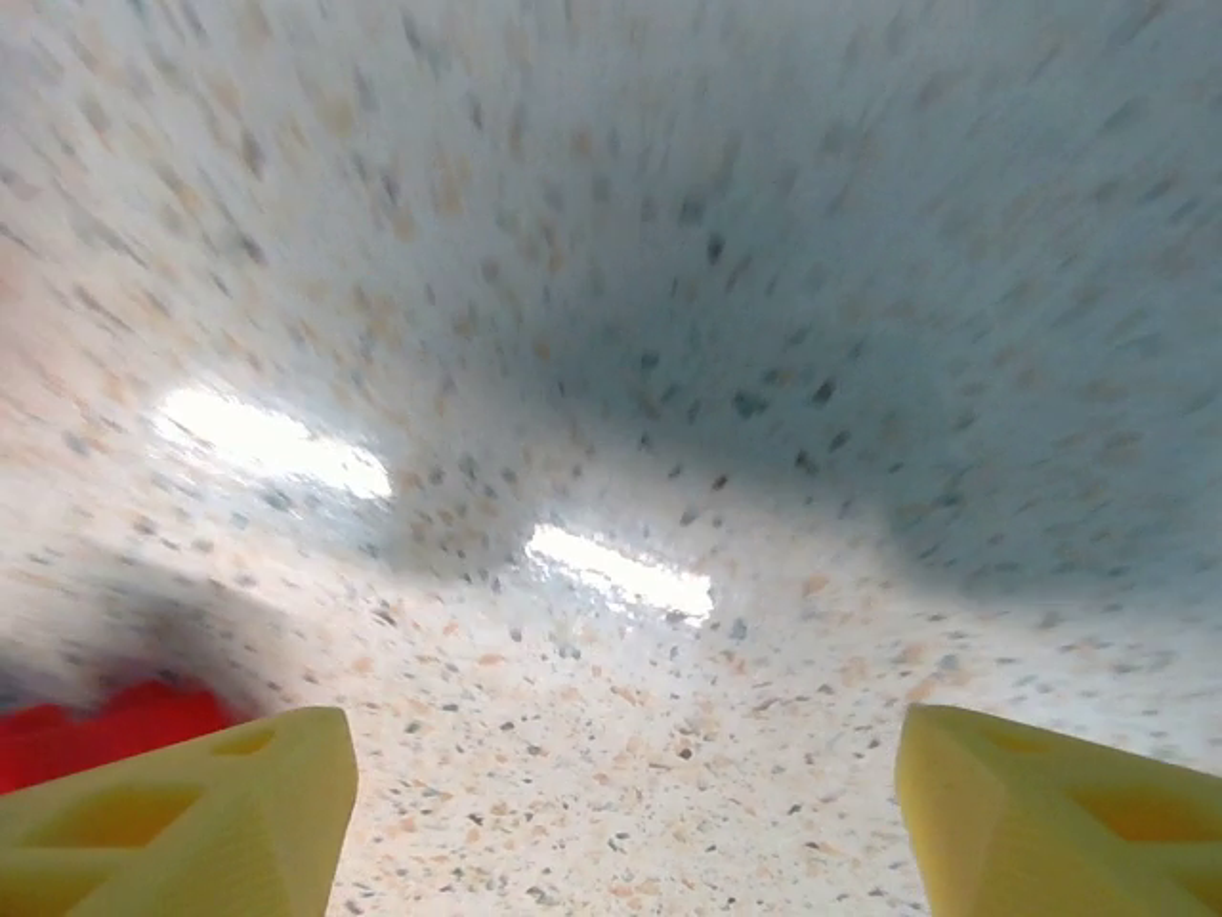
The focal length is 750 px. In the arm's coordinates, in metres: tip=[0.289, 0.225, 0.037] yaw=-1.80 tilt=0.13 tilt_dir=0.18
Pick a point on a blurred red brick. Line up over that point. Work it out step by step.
Blurred red brick: pixel (96, 730)
Going straight down, the gripper lands at: (632, 635)
Offset right in the picture ≈ -0.079 m
Offset up in the picture ≈ -0.009 m
Picture right, in the arm's axes = (cos(yaw), sin(yaw)) = (cos(-1.80), sin(-1.80)) = (-0.227, -0.974)
Picture up, in the arm's axes = (-sin(yaw), cos(yaw)) = (0.974, -0.227)
Move = offset right · picture right + offset up · picture up = -0.079 · (-0.227, -0.974) + (-0.009) · (0.974, -0.227) = (0.009, 0.079) m
Goal = tip + move = (0.289, 0.225) + (0.009, 0.079) = (0.298, 0.304) m
Length of the move = √(0.009² + 0.079²) = 0.080 m
Lined up before moving (within 0.02 m)? 0.080 ≥ 0.02, so no
